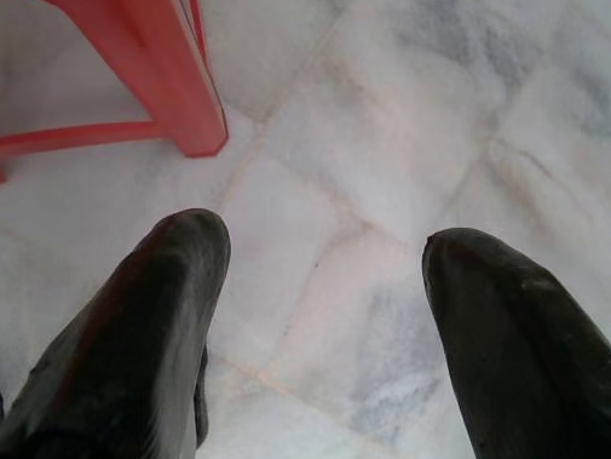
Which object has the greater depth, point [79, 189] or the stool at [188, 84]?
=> point [79, 189]
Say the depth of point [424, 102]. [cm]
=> 68.9 centimetres
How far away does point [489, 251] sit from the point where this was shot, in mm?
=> 85 millimetres
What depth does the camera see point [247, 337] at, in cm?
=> 63.9 centimetres
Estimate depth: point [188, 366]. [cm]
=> 7.5 centimetres
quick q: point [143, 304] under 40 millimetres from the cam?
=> no
